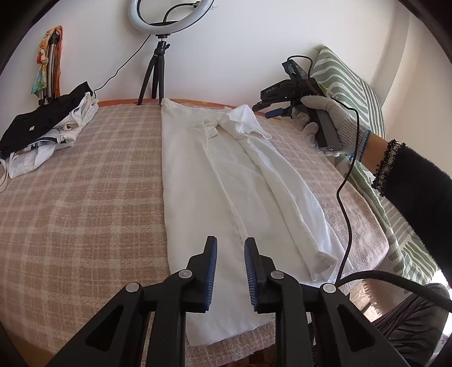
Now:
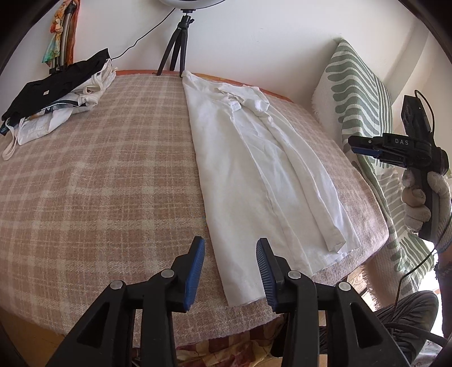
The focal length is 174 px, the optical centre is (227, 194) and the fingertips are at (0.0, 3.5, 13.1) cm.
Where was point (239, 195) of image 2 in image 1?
[205, 230]
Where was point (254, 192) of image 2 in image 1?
[222, 226]
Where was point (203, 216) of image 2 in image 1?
[166, 256]
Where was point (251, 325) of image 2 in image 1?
[219, 363]
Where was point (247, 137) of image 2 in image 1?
[219, 164]
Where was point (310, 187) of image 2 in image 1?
[292, 212]
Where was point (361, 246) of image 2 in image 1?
[354, 268]
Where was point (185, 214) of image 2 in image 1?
[148, 254]
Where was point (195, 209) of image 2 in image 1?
[158, 248]
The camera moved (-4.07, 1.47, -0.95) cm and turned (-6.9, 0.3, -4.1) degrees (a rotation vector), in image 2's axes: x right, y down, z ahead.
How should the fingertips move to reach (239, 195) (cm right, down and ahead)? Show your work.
Match in image 1: (205, 230)
Lens distortion: small
Without the rotation = (205, 230) rotated by (6.9, -0.3, 4.1) degrees = (203, 207)
Disparity in x = 203 - 239 = -36 px
Pixels from centre = 203 - 227 = -24 px
Depth = (focal length * move right - pixels from centre * move ahead) / disparity = (174 * (-4.07) - (-24) * (-0.95)) / (-36) = (-708.18 - 22.8) / (-36) = -730.98 / (-36) = 20.3 cm
Right of the camera = (x - centre x) * depth / focal length = (239 - 227) * 20.3 / 174 = 1.4 cm
Down from the camera = (y - centre y) * depth / focal length = (195 - 194) * 20.3 / 174 = 0.1 cm
From the fingertips = (right, down, depth) - fingertips = (1.4, 0.1, 20.3) - (0.0, 3.5, 13.1) = (1.4, -3.4, 7.2) cm
Between the fingers? no
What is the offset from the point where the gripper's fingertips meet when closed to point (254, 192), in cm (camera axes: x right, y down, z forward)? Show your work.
Match in image 1: (222, 226)
Lens distortion: small
Without the rotation = (222, 226) rotated by (6.9, -0.3, 4.1) degrees = (220, 204)
Disparity in x = 220 - 254 = -34 px
Pixels from centre = 220 - 227 = -7 px
Depth = (focal length * move right - pixels from centre * move ahead) / disparity = (174 * (-4.07) - (-7) * (-0.95)) / (-34) = (-708.18 - 6.65) / (-34) = -714.83 / (-34) = 21.0 cm
Right of the camera = (x - centre x) * depth / focal length = (254 - 227) * 21.0 / 174 = 3.3 cm
Down from the camera = (y - centre y) * depth / focal length = (192 - 194) * 21.0 / 174 = -0.2 cm
From the fingertips = (right, down, depth) - fingertips = (3.3, -0.2, 21.0) - (0.0, 3.5, 13.1) = (3.3, -3.7, 7.9) cm
Between the fingers? no
